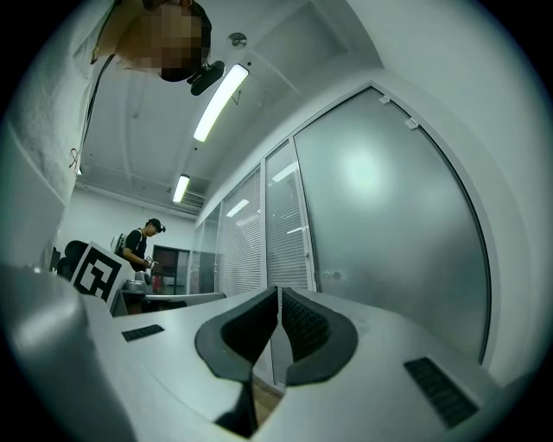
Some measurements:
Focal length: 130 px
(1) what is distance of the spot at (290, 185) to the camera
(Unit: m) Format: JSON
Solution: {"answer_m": 1.01}
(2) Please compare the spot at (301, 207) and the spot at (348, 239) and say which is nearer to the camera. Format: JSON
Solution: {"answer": "spot at (348, 239)"}
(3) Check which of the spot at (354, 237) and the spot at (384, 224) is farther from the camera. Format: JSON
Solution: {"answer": "spot at (354, 237)"}
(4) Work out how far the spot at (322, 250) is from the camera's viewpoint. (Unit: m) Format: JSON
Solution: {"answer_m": 0.70}
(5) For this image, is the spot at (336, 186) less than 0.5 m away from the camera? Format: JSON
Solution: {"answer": false}
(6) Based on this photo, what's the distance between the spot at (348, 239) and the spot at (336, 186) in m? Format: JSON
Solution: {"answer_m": 0.33}
